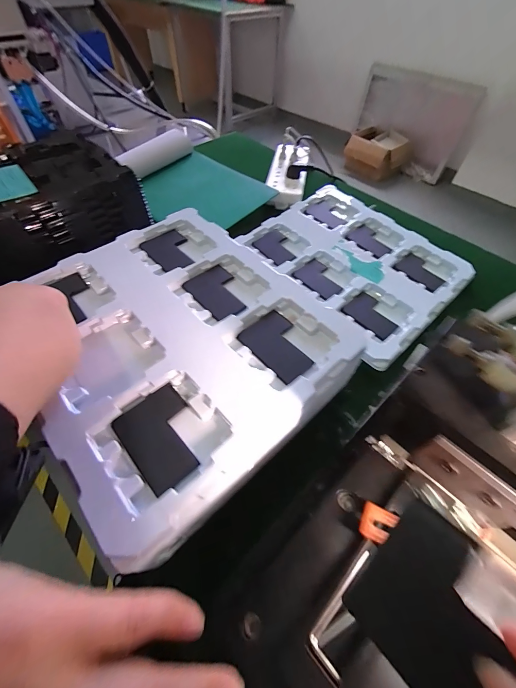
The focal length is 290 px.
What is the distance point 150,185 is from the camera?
61.6 cm

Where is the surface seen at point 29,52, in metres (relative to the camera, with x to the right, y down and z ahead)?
(-0.471, -0.600, 0.598)

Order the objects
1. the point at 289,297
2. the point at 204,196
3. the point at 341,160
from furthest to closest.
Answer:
the point at 341,160 → the point at 204,196 → the point at 289,297

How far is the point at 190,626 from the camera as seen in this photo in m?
0.124

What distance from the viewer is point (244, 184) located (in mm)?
604

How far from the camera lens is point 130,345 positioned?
11.54 inches

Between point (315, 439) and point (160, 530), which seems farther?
point (315, 439)

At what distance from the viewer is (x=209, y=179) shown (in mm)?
614

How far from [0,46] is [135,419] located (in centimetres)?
80.9

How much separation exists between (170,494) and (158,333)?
14.8 cm

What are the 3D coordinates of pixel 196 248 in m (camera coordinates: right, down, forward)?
(-0.081, -0.125, 0.381)

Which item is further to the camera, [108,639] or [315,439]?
[315,439]

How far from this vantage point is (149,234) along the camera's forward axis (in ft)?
1.276

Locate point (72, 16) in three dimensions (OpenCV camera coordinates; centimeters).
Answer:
(-46.9, -82.9, 73.6)

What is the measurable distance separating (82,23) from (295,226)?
845mm

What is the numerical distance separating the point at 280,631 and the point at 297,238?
50.2 cm

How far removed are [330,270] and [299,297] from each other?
0.586 feet

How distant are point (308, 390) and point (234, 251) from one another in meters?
0.210

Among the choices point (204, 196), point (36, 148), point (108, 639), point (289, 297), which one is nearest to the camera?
point (108, 639)

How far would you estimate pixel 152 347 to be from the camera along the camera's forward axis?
0.964 feet

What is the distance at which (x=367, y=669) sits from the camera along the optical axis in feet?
0.497

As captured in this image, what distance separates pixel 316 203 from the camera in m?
0.578

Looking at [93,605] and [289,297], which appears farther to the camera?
[289,297]
